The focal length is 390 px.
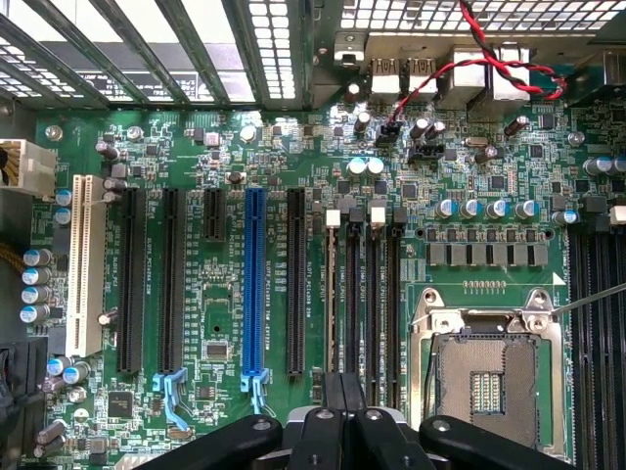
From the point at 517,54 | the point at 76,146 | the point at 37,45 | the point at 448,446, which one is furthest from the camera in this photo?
the point at 76,146

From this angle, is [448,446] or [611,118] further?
[611,118]

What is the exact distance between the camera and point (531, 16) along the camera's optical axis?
0.155 m

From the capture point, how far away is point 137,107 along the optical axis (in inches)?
7.83

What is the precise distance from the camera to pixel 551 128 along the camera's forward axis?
0.659ft

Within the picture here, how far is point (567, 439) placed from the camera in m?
0.191

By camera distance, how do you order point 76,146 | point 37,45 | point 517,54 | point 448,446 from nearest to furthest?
point 448,446, point 37,45, point 517,54, point 76,146

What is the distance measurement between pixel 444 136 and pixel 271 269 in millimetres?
113

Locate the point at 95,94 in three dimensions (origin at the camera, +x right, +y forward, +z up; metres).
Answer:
(-0.106, 0.187, 0.071)

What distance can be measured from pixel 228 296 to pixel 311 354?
0.051 meters

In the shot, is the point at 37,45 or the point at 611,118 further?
the point at 611,118

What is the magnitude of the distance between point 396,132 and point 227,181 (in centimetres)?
8.8

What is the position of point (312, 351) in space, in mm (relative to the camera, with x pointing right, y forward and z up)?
(0, 193, -56)

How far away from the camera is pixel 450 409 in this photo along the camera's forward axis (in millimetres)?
190

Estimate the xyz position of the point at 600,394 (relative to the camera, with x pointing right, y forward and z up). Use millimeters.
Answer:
(144, 191, -77)

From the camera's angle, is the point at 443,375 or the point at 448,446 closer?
the point at 448,446

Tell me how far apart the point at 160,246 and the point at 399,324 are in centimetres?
12.7

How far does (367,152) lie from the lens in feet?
0.656

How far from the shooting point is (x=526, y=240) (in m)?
0.197

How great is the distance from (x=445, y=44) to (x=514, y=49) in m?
0.031

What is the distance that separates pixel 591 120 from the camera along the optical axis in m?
0.202

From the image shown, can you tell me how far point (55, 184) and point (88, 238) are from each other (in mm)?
40

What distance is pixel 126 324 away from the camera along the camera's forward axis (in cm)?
18.9
